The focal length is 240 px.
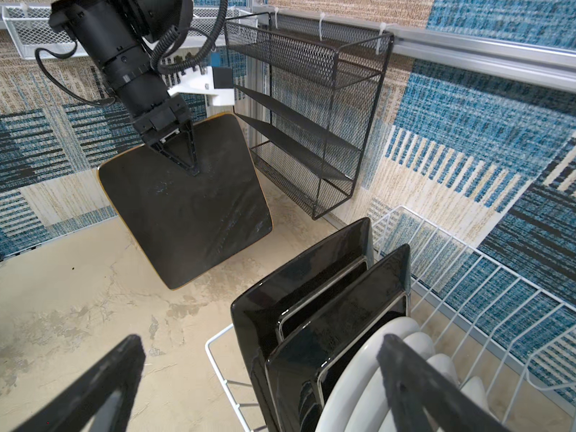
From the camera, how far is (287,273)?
0.259 m

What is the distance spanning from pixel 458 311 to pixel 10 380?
29.56 inches

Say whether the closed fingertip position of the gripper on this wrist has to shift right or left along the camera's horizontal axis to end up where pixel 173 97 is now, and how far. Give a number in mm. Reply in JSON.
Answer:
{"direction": "left", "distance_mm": 127}

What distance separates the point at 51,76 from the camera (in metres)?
0.351

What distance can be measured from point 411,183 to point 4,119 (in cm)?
81.3

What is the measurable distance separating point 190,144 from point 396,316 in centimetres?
32.3

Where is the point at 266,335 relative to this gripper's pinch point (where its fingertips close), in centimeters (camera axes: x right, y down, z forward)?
(-1.3, 6.3, 15.1)

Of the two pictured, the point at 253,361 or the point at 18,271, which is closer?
the point at 253,361

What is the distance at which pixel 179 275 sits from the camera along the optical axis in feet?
1.194

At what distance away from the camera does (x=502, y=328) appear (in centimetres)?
47.2

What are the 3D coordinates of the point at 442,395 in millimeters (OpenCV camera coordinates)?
(41, 45, 72)

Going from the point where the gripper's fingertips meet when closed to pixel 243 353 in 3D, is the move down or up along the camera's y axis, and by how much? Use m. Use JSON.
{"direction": "down", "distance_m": 0.081}

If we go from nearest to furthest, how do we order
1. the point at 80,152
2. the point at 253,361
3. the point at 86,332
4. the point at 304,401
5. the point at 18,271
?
the point at 304,401 < the point at 253,361 < the point at 86,332 < the point at 18,271 < the point at 80,152

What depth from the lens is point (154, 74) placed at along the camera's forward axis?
0.882ft

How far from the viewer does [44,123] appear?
0.460 m

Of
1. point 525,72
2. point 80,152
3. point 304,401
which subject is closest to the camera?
point 304,401

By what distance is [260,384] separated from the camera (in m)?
0.254

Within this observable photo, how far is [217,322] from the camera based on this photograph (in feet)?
1.433

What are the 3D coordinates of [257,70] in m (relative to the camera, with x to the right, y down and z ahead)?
(-0.093, -0.392, 0.695)

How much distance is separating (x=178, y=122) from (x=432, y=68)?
398 millimetres

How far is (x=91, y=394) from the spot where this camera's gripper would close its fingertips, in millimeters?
56

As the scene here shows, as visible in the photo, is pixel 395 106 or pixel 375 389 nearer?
pixel 375 389

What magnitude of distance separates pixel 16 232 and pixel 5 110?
0.274 metres

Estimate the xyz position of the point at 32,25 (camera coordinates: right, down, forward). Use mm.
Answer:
(-430, -299, 358)

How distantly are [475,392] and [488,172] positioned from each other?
0.304m

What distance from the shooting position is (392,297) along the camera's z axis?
0.911 ft

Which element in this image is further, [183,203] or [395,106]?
[395,106]
